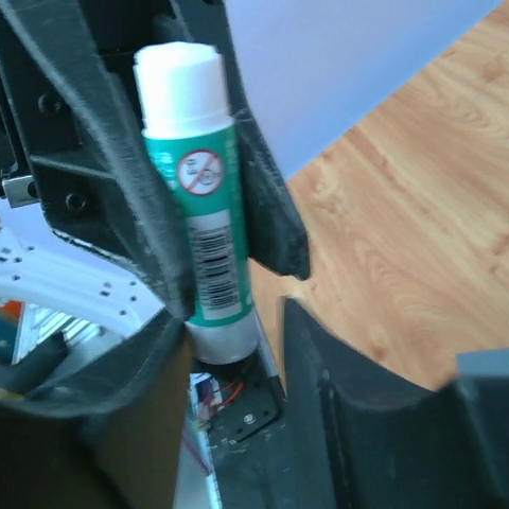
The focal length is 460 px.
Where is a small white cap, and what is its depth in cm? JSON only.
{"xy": [178, 69], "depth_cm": 8.5}
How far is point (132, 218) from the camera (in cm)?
11.3
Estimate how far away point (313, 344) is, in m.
0.100
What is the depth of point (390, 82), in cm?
71.8
